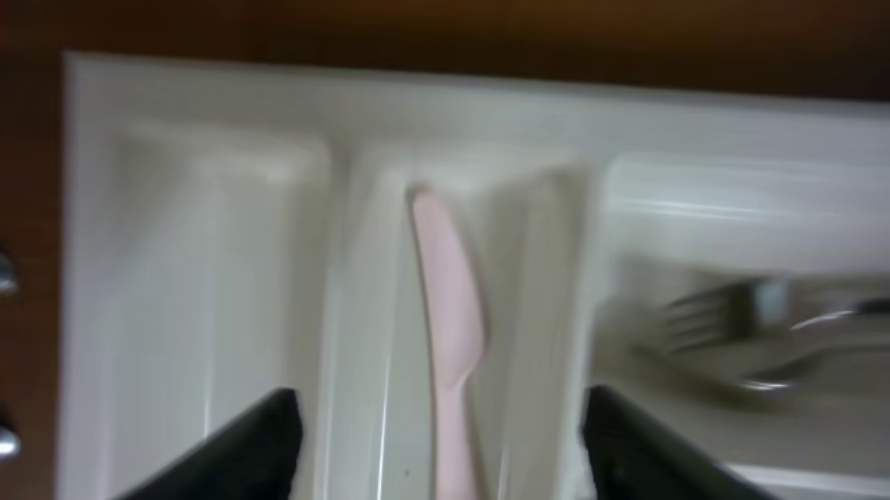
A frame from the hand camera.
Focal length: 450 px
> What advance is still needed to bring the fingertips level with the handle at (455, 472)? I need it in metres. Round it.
0.06
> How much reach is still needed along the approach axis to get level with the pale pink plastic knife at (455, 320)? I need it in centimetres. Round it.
9
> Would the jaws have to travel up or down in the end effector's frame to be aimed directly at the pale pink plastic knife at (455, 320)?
down
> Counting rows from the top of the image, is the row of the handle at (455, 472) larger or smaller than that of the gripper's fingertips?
larger
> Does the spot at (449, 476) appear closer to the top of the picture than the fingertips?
no
